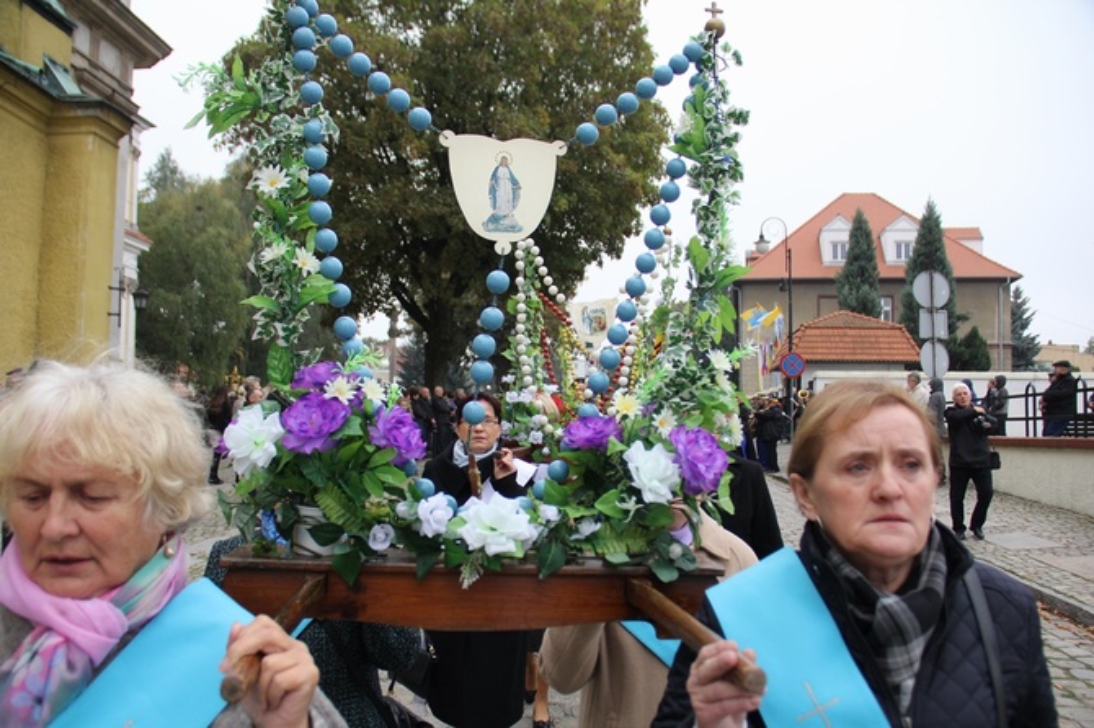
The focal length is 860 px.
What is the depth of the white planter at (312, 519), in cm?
221.5
